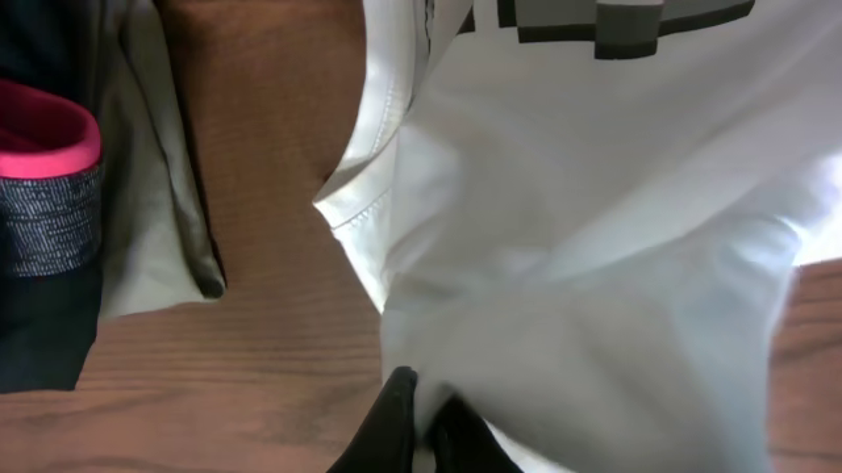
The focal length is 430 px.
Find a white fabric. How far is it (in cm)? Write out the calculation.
Location: (574, 209)
Edge pixels: (336, 236), (811, 236)
Apparent span = 811 - 336 = 475 px
Real span ≈ 19.8 cm
Distance from the camera = focal length · real span / apparent span = 430 · 19.8 / 475 = 17.9 cm
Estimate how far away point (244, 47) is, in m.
0.19
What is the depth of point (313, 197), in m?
0.21
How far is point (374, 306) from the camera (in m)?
0.22
